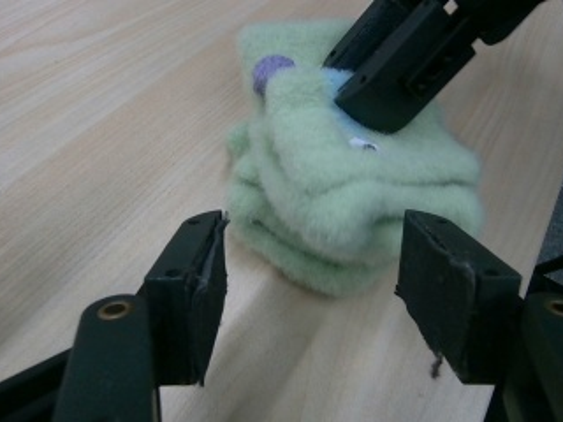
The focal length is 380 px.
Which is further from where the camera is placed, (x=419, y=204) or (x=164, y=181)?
(x=164, y=181)

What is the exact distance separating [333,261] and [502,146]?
0.119 meters

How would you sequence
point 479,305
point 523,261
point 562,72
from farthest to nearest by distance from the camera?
1. point 562,72
2. point 523,261
3. point 479,305

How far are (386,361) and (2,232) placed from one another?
144 mm

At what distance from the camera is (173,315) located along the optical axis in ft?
0.222

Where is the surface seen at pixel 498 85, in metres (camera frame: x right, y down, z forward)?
(0.123, -0.071, 0.214)

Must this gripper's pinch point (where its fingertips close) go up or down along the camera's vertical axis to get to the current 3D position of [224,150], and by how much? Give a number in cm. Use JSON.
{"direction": "up", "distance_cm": 3.3}

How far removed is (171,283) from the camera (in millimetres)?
67

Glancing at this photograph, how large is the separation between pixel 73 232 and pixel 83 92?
7.7 centimetres

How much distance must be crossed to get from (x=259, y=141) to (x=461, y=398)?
0.109 meters

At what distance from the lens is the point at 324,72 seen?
5.07 inches

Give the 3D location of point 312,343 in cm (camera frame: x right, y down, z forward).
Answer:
(1.0, 4.5, 12.8)

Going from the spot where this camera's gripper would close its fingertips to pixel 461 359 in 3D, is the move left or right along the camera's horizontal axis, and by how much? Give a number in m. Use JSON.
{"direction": "right", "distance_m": 0.023}

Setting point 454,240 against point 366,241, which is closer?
point 454,240

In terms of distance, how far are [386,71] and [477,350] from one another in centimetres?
8.2

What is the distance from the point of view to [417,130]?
0.441ft

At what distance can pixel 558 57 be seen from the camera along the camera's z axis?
0.770ft

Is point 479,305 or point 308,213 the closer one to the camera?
point 479,305

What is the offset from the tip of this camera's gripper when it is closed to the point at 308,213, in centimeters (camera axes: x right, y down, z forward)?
(-0.3, -0.6, 0.1)

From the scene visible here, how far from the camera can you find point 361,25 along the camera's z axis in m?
0.132

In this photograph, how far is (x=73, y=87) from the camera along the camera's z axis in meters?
0.180

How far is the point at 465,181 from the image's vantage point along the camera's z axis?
114 mm

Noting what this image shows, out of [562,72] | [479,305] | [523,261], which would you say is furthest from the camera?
[562,72]

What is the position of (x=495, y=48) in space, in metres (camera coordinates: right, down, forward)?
(0.132, -0.101, 0.233)

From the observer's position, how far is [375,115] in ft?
0.404

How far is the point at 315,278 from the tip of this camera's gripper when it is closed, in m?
0.027

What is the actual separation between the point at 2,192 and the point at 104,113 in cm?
5.4
